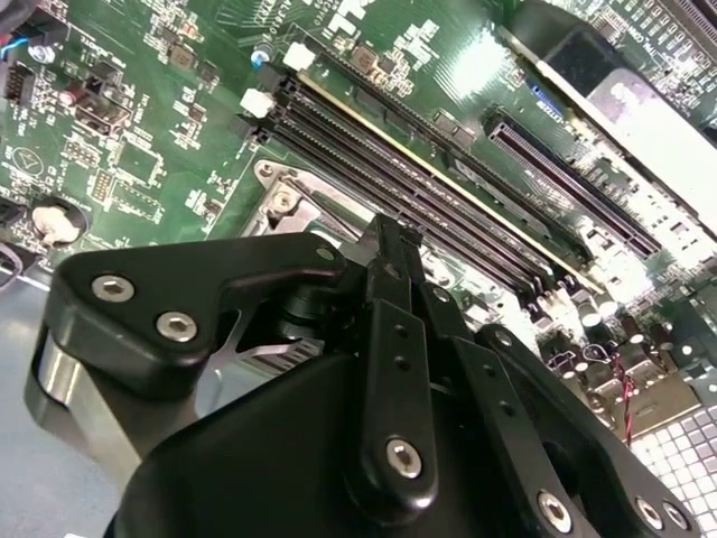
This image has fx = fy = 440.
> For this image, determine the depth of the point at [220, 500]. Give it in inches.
The estimated depth of the point at [220, 500] from the camera is 2.1 inches.
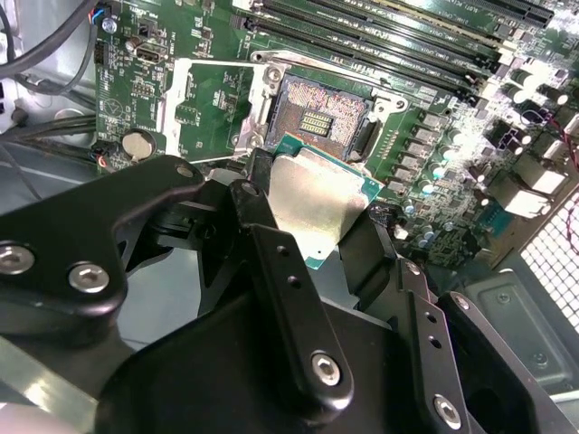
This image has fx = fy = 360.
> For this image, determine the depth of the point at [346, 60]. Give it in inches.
The estimated depth of the point at [346, 60] from the camera is 8.4 inches.
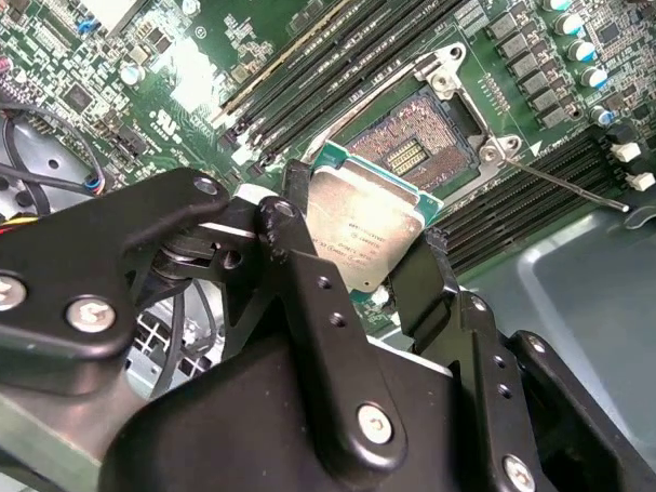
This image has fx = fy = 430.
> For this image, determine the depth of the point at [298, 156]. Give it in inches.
The estimated depth of the point at [298, 156] from the camera is 9.0 inches.
